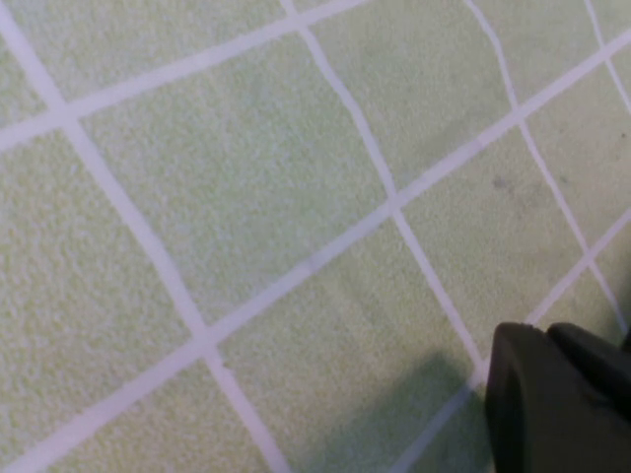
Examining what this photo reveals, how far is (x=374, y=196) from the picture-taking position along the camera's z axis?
11.5 centimetres

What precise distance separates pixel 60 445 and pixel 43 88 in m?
0.050

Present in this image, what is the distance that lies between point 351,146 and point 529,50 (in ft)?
0.214

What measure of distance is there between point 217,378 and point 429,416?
0.144 ft

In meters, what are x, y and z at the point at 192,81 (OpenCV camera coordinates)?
(-0.020, -0.027, 0.099)

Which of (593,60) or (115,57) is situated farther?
(593,60)

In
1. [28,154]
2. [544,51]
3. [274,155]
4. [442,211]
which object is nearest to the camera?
[28,154]

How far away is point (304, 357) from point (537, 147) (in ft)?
0.272

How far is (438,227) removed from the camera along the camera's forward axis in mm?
123

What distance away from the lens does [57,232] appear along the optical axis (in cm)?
8.4

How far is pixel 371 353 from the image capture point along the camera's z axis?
0.358 ft

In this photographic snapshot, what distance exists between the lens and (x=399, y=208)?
119mm

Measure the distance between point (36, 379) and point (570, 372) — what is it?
0.253 ft

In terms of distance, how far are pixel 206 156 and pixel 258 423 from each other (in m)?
0.044

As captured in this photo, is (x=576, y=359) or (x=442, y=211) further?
(x=442, y=211)

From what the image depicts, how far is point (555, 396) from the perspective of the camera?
0.278 feet

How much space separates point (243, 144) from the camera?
0.334 ft

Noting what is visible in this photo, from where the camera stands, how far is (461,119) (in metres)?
0.132

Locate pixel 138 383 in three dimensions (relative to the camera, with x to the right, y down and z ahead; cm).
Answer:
(-2.5, 2.0, 8.7)

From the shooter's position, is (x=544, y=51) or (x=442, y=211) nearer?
(x=442, y=211)

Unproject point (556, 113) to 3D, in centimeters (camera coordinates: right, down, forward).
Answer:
(6.2, -3.3, 15.1)

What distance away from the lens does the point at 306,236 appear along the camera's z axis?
106mm

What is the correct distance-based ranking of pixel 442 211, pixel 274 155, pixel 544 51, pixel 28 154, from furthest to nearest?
1. pixel 544 51
2. pixel 442 211
3. pixel 274 155
4. pixel 28 154
